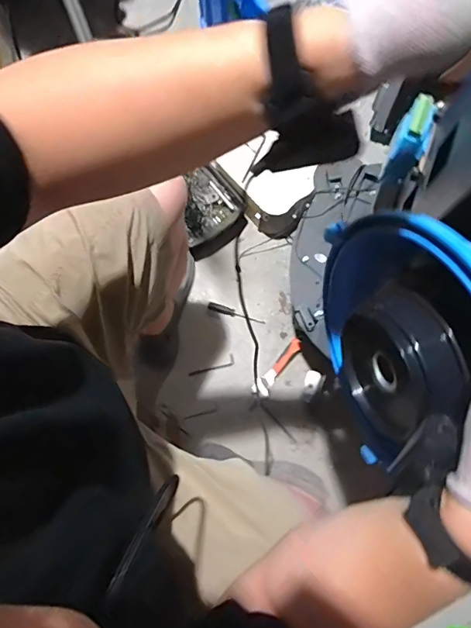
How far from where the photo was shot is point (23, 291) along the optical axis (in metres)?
0.51

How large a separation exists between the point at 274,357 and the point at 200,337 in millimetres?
182

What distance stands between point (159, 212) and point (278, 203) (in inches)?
20.86

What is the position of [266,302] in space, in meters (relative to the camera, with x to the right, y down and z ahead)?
(0.077, -0.028, 1.073)

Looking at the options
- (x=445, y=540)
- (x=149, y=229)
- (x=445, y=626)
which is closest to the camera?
(x=445, y=540)

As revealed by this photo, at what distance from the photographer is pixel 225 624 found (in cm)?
36.1

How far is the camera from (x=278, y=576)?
368 millimetres

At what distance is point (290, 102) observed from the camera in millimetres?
269

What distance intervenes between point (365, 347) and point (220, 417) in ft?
2.02

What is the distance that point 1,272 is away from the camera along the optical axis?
0.52 m

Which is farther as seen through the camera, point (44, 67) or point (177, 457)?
point (177, 457)

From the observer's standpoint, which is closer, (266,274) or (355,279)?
(355,279)

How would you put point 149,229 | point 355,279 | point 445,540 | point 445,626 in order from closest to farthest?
point 445,540 → point 355,279 → point 149,229 → point 445,626

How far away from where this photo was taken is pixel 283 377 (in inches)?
40.15

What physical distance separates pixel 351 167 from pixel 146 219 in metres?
0.58

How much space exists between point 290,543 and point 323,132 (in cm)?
34.6

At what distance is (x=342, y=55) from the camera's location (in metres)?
0.25

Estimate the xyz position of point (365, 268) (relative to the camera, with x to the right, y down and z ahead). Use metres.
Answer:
(0.142, -0.050, 0.476)

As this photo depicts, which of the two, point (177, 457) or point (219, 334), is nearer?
point (177, 457)

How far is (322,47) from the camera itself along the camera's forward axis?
0.25 meters

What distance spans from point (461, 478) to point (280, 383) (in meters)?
0.74

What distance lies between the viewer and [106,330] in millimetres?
567

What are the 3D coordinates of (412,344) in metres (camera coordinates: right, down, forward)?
(0.164, 0.028, 0.402)
